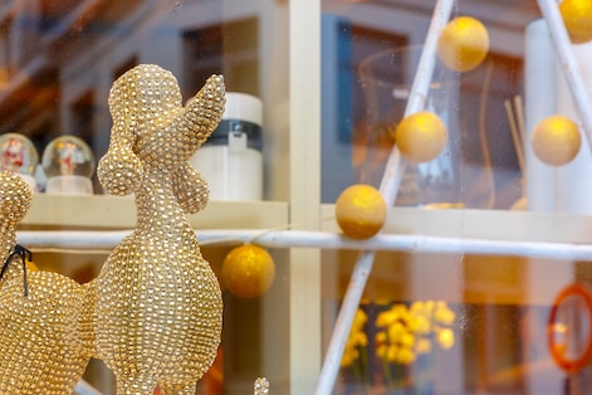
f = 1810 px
If I'm looking through this camera, how far away is the yellow flower arrangement?
a: 2.3 feet
b: 17.3 feet
c: 4.5 feet
d: 8.8 feet
-> d
What's the camera's distance to the small golden beaded dog figurine near (126, 292)?
a: 6.8 feet
b: 1.6 feet
c: 3.3 feet
d: 0.8 feet
-> a
Where along the depth axis is the surface at (478, 376), counting from the camera?
a: 8.8 feet
b: 4.2 feet
-> a
How much distance separates the camera from the surface at (319, 239)?
a: 17.1 feet
b: 4.2 feet
c: 8.5 feet
-> c
camera to the surface at (88, 155) distance pls
a: 8.6 feet
b: 14.2 feet
-> a
How far off is the surface at (490, 45) from whoever took this picture?
a: 4.3 feet
b: 9.0 feet
c: 18.4 feet
d: 2.1 feet
-> b
